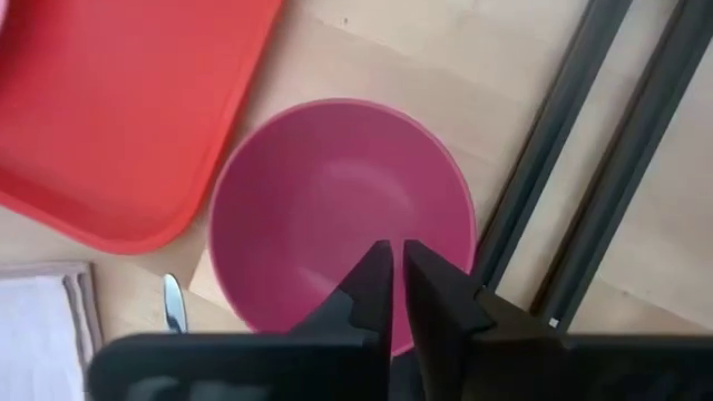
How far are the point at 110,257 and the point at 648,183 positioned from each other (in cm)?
39.7

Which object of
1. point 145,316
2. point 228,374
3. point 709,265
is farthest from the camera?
point 145,316

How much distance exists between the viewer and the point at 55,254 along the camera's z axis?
0.943 feet

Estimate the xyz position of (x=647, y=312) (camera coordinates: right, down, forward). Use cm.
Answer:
(19.6, 7.6, 23.8)

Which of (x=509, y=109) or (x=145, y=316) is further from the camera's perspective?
(x=145, y=316)

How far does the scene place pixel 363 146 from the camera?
0.236 m

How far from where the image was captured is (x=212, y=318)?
278 millimetres

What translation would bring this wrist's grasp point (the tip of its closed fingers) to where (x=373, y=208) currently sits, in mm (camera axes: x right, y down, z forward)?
(2, -11, 147)

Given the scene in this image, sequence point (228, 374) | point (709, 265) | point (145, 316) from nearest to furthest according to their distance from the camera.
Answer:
1. point (228, 374)
2. point (709, 265)
3. point (145, 316)

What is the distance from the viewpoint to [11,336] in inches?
11.40

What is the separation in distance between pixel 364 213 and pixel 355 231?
15mm

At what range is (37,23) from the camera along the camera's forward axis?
28.1cm

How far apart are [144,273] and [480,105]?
28.7 centimetres

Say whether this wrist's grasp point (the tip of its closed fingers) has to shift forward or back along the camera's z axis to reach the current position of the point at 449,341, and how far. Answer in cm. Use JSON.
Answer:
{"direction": "back", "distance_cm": 4.2}

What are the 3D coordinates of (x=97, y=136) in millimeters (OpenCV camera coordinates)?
(-203, -49, 279)

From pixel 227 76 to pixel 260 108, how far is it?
34mm

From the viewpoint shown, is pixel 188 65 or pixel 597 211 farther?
pixel 188 65

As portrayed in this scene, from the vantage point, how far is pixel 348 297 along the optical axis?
68 mm

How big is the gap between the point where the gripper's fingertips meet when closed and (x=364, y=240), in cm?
15.1

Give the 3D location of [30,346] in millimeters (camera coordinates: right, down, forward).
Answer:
(-263, 120, 288)

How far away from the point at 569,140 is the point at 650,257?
0.094 m

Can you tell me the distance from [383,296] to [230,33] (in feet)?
0.866

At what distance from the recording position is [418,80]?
0.259 m

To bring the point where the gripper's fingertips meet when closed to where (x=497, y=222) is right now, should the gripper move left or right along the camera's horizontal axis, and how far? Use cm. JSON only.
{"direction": "right", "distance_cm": 8.9}

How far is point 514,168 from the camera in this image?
0.838 ft

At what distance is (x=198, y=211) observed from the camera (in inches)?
10.77
